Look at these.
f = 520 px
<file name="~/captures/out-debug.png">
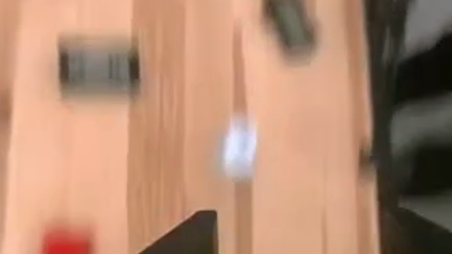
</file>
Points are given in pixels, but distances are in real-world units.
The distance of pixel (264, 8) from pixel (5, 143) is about 25.8 cm.
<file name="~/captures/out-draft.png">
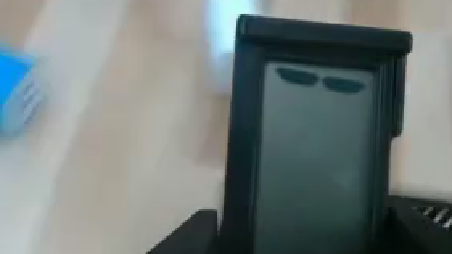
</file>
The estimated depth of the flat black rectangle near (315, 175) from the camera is 9.7 cm.
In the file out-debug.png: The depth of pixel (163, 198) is 43.6 cm.
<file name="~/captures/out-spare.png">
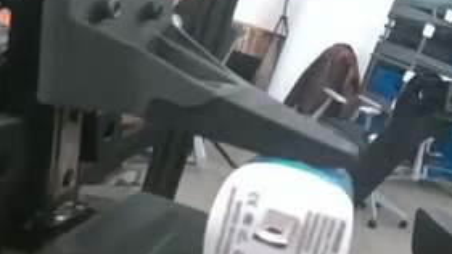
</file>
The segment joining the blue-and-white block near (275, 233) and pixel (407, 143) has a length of 65.1 cm.
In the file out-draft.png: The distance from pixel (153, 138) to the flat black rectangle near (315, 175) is 20.5 cm.
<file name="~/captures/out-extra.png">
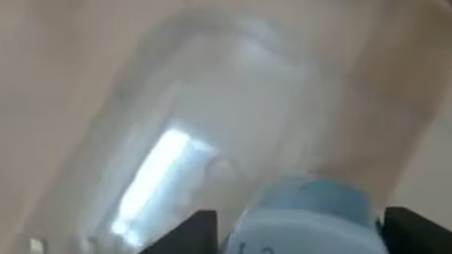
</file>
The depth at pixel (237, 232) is 8.6 cm.
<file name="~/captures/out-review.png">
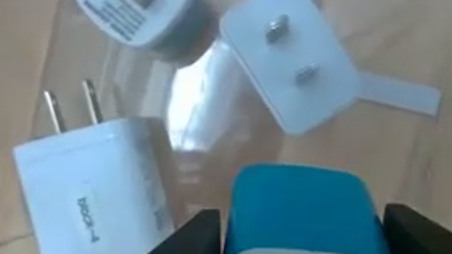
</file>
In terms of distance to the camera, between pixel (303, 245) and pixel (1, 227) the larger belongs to pixel (1, 227).
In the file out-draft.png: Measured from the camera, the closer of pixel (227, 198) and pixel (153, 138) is pixel (227, 198).
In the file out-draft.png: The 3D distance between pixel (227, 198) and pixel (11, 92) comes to 19.7 cm.
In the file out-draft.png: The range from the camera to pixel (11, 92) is 26.2 cm.
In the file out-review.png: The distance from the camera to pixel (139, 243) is 16.2 cm.
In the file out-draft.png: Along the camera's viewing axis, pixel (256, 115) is 10.0 cm out.
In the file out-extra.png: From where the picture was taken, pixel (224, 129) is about 16.3 cm away.
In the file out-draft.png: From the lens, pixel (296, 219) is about 9.6 cm away.
